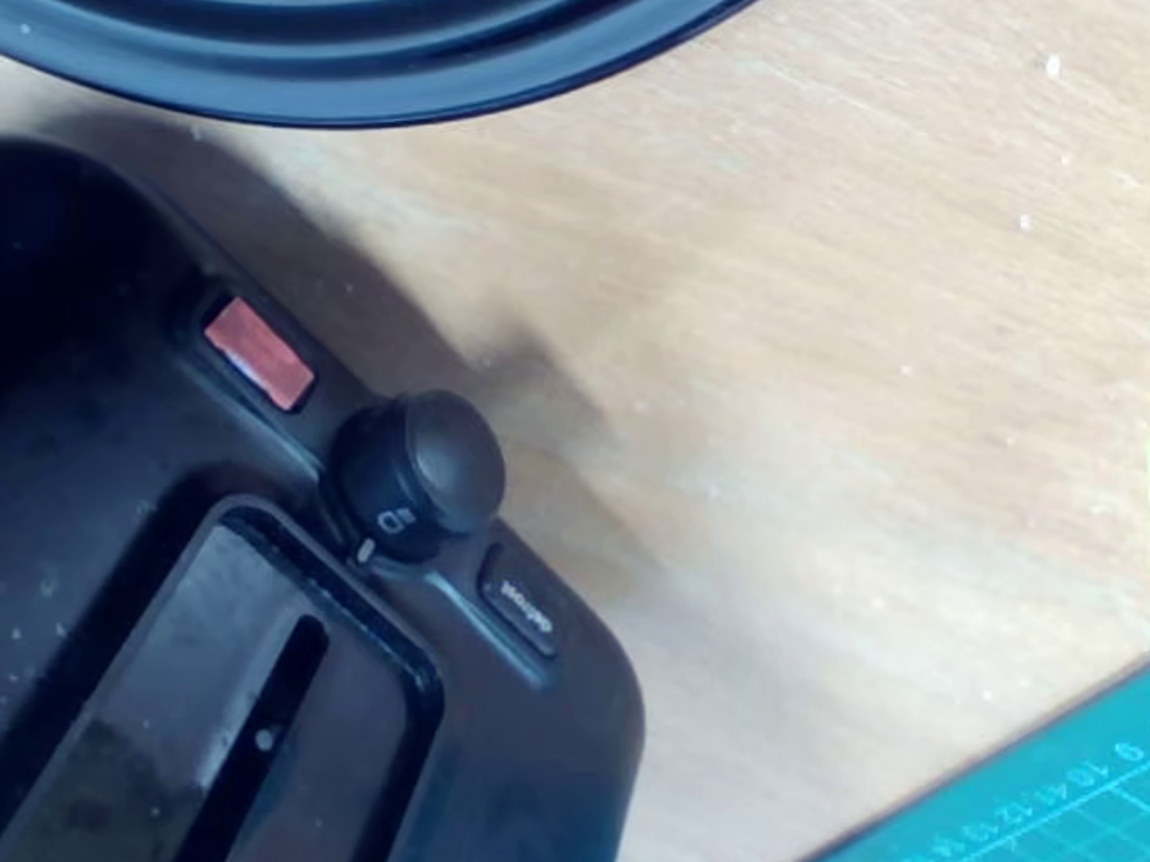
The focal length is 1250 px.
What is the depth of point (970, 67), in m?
0.251
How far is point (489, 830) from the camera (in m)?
0.286
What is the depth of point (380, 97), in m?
0.267
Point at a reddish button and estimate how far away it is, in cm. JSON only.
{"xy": [266, 361], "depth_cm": 28.6}
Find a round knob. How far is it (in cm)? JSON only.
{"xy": [417, 463], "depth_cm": 28.0}
